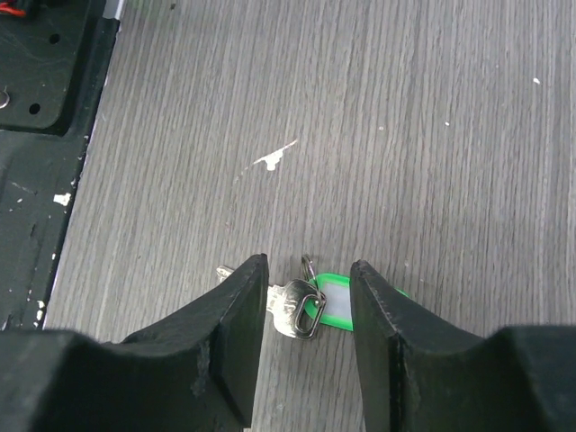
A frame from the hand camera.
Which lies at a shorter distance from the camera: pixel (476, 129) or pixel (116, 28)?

Pixel (476, 129), I think.

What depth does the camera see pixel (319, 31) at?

19.7 centimetres.

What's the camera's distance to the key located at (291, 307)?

Somewhere near 16.9 centimetres.

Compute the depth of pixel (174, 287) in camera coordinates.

It's about 18.4 centimetres away.

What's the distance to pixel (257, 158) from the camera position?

18.9 centimetres, roughly.

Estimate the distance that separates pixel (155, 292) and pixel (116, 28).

Somewhere around 14.6 centimetres.

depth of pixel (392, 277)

About 16.6 centimetres.

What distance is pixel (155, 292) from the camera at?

Looks like 18.6 centimetres.

